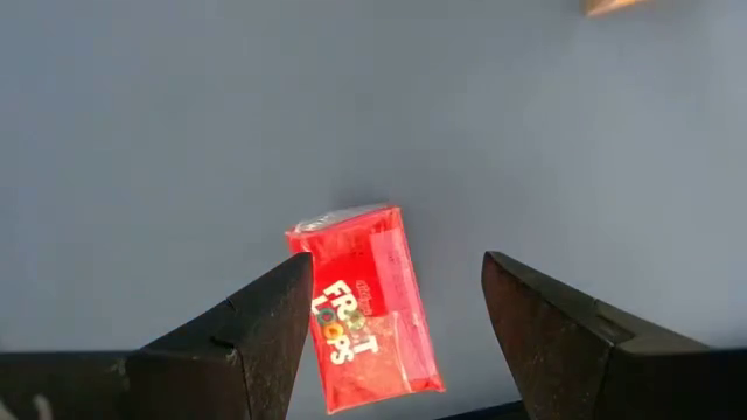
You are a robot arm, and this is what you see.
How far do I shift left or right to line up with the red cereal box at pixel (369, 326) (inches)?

For the red cereal box at pixel (369, 326): 0.4 in left.

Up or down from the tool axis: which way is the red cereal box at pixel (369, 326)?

To aim directly at the red cereal box at pixel (369, 326), the end effector must shift, in its own frame, down.

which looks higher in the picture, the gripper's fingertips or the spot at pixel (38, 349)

The gripper's fingertips are higher in the picture.

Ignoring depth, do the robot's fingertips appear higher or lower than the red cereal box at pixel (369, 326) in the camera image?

In the camera image, the robot's fingertips appear higher than the red cereal box at pixel (369, 326).

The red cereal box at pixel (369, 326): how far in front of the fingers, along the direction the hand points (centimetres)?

It's 2.4 cm.

